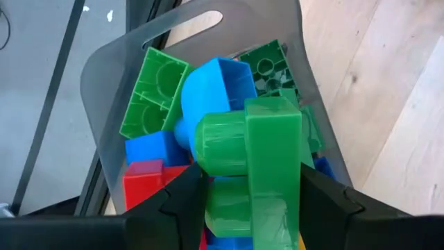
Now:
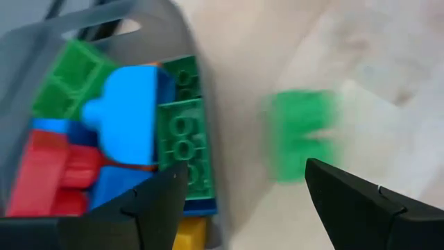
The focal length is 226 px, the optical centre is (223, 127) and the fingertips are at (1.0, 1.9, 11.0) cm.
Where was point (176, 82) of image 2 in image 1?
[256, 72]
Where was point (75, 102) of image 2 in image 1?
[168, 113]
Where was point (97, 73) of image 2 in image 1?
[182, 78]
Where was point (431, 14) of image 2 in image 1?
out of view
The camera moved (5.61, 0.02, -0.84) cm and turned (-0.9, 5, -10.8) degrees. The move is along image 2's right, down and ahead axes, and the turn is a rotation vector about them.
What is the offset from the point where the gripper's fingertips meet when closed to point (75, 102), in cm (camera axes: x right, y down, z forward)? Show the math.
In image 1: (168, 113)
Lens distortion: small
With the camera's turn undone = (168, 113) rotated by (0.9, -5, 10.8) degrees = (151, 97)
Disparity in x = 151 - 75 = 76 px
Pixels from centre = 151 - 223 = -72 px
Depth = (focal length · move right - pixels from centre · move ahead) / disparity = (226 · 5.61 - (-72) · (-0.84)) / 76 = (1267.86 - 60.48) / 76 = 1207.38 / 76 = 15.9 cm
Right of the camera ≈ -10.6 cm
Down from the camera ≈ -1.8 cm
Offset = (right, down, depth) - fingertips = (-10.6, -1.8, 15.9) - (1.0, 1.9, 11.0) = (-11.6, -3.7, 4.9) cm
Would closing now pinch that exact spot? no
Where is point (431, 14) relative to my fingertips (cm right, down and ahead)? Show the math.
In image 1: out of view, so can't triangulate
Estimated depth ≈ 17.2 cm
Right of the camera ≈ 16.0 cm
Down from the camera ≈ -8.6 cm
Offset = (right, down, depth) - fingertips = (16.0, -8.6, 17.2) - (1.0, 1.9, 11.0) = (15.0, -10.5, 6.2) cm
Would closing now pinch that exact spot? no
